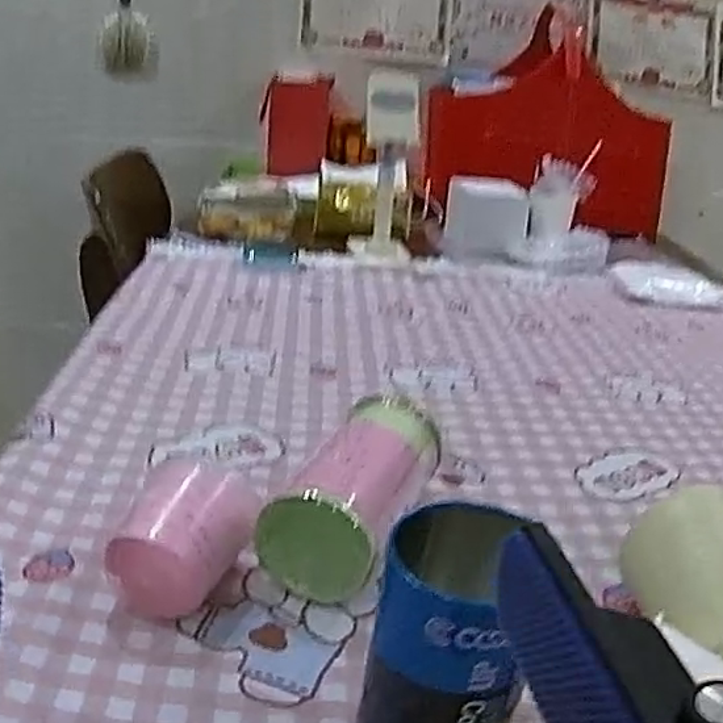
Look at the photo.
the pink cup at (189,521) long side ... 9 cm
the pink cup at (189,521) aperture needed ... 6 cm
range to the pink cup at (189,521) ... 39 cm
